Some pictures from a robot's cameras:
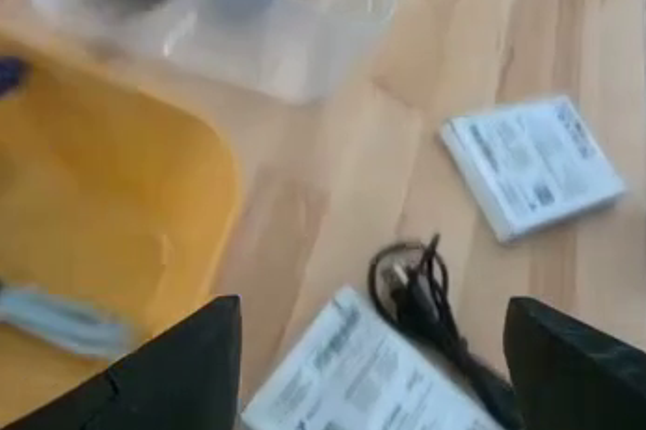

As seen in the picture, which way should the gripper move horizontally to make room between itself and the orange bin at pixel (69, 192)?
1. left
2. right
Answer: 2. right
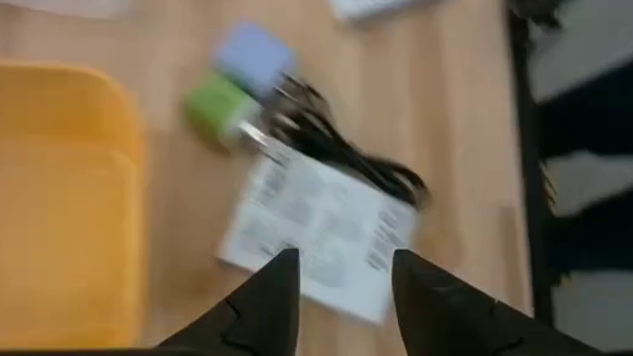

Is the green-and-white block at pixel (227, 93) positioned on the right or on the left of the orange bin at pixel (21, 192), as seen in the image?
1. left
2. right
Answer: 2. right
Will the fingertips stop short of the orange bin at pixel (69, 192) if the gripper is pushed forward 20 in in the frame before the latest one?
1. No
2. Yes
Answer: 1. No
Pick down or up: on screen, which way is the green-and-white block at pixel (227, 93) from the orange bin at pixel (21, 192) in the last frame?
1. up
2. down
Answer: 1. up
